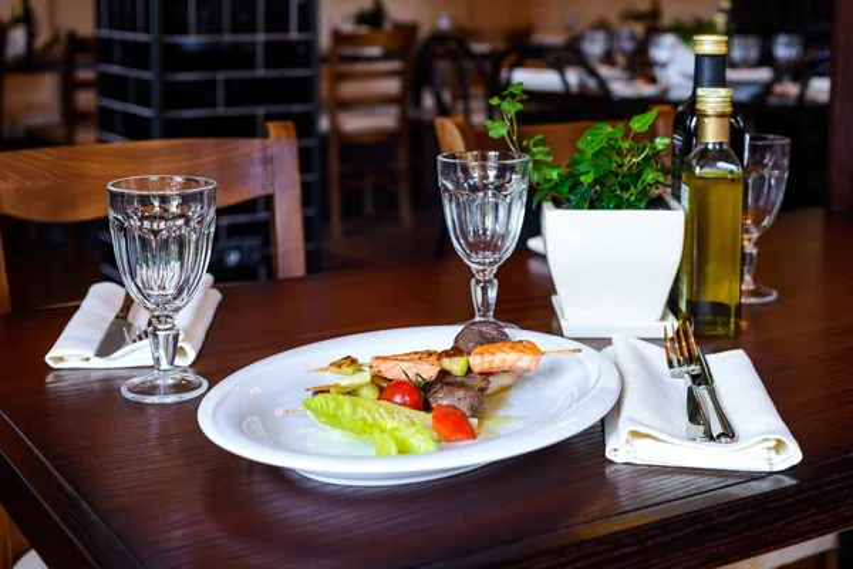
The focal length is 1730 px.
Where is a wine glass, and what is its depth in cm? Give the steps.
Location: (164, 266)
Edge pixels: (161, 175), (164, 400)
Size in pixels = √((164 − 161)² + (400 − 175)²) = 225 px
True size ≈ 17.8 cm
Depth = focal length × true size ÷ size in pixels = 1730 × 17.8 ÷ 225 = 136.9 cm
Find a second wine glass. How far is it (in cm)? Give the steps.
Location: (484, 214)
Edge pixels: (484, 152), (485, 319)
Size in pixels = √((485 − 484)² + (319 − 152)²) = 167 px
True size ≈ 14.1 cm
Depth = focal length × true size ÷ size in pixels = 1730 × 14.1 ÷ 167 = 146.1 cm
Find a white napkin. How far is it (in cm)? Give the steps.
Location: (667, 414)
Edge pixels: (620, 396), (798, 445)
Size in pixels = √((798 − 620)² + (445 − 396)²) = 185 px
True size ≈ 13.4 cm
Depth = focal length × true size ÷ size in pixels = 1730 × 13.4 ÷ 185 = 125.3 cm
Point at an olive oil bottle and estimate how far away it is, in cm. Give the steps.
Location: (712, 222)
Edge pixels: (710, 336), (712, 88)
Size in pixels = √((712 − 710)² + (336 − 88)²) = 248 px
True size ≈ 21.5 cm
Depth = focal length × true size ÷ size in pixels = 1730 × 21.5 ÷ 248 = 150.0 cm
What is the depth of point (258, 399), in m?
1.30
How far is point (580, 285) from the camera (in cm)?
151.3
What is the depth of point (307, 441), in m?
1.24
